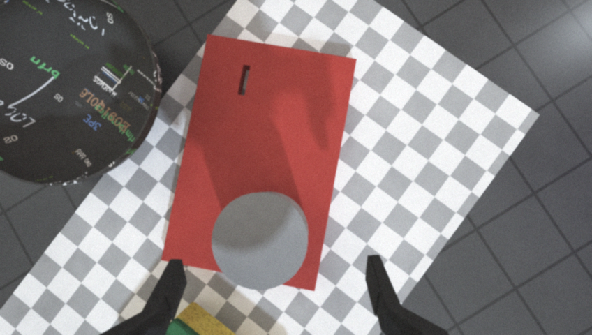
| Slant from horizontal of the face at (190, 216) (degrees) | 0 |
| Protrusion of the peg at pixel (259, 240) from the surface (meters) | 0.04 |
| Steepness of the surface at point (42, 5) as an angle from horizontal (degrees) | 70 |
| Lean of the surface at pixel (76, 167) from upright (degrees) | 43 |
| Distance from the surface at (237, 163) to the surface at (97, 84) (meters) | 0.12 |
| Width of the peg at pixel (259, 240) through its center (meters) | 0.05 |
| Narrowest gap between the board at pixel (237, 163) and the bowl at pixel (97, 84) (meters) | 0.02 |
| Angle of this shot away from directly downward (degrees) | 4 |
